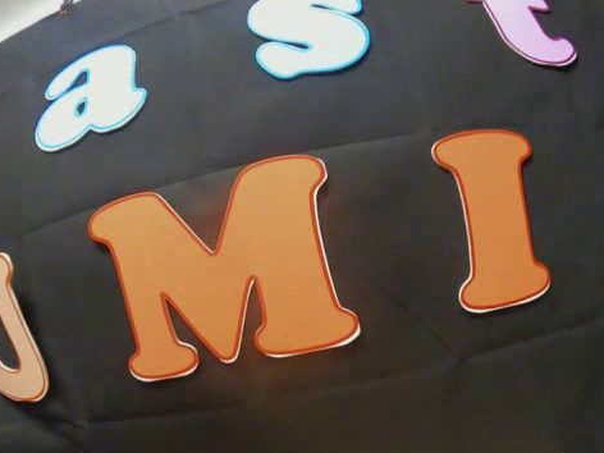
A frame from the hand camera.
1. What's the z-distance of the spot at (64, 156) from the camera?
Roughly 62.1 centimetres from the viewpoint.
2. camera to the spot at (410, 219) distance pls
Roughly 56.1 centimetres from the viewpoint.
3. How long would a straight line from the spot at (325, 83) to the spot at (64, 156) be?
approx 44.7 centimetres
